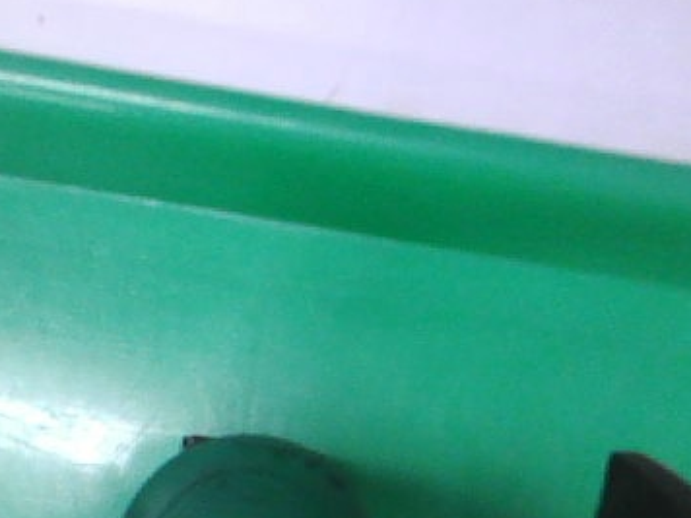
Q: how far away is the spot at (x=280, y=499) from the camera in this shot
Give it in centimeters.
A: 14.2 cm.
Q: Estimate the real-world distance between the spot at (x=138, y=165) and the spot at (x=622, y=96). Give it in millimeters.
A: 119 mm.
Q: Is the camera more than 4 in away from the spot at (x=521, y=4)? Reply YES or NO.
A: YES.
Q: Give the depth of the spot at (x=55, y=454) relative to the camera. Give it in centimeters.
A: 21.1 cm.
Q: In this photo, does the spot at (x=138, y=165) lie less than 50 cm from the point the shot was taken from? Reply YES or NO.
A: YES.
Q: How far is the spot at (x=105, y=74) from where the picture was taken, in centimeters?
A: 20.4 cm.
